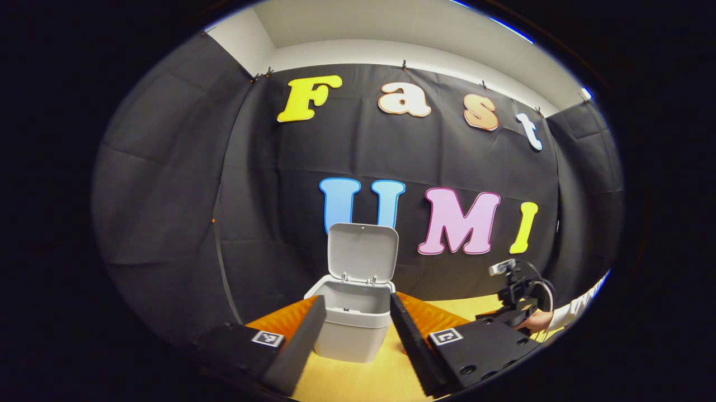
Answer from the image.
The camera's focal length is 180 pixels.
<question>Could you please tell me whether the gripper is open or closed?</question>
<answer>It is open.</answer>
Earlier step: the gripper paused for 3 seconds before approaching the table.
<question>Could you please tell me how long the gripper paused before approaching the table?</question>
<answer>The gripper paused for 3 seconds.</answer>
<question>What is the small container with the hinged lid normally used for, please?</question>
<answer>Holding rubbish.</answer>
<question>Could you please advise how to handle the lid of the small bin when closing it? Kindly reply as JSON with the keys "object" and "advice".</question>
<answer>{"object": "bin lid", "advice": "Push it gently forward and down about its hinge, without tipping the bin."}</answer>
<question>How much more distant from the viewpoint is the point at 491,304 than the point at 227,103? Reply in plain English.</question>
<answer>4.0 in more distance.</answer>
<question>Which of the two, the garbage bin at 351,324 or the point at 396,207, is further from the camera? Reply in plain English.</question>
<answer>The point at 396,207, by depth.</answer>
